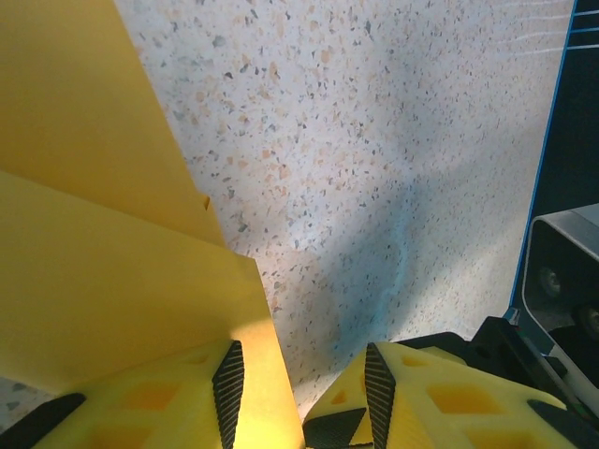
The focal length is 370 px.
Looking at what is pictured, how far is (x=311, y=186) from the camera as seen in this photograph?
0.129 m

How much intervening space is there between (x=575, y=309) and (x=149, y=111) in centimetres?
13.6

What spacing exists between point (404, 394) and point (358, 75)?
11.2 cm

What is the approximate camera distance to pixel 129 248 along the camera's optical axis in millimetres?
74

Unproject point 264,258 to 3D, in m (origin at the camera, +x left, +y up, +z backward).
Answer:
(0.011, -0.011, -0.119)

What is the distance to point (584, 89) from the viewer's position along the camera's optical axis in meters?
0.445

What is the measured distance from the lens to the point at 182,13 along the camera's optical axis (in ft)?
0.268

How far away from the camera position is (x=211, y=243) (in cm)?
9.5

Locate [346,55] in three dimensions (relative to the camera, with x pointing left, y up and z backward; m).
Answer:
(-0.017, 0.059, -0.127)

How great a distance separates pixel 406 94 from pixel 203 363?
5.62 inches

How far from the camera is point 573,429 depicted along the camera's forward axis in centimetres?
5.4

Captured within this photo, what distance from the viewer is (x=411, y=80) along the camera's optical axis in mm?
165

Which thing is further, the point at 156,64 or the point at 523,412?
the point at 156,64

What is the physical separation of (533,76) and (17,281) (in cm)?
40.3

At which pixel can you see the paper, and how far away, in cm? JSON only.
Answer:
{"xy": [112, 281], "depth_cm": 7.2}

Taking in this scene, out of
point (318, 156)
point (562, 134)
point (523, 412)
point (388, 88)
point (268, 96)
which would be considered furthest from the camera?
point (562, 134)

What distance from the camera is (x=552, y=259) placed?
116 mm

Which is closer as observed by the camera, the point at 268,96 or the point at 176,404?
the point at 176,404
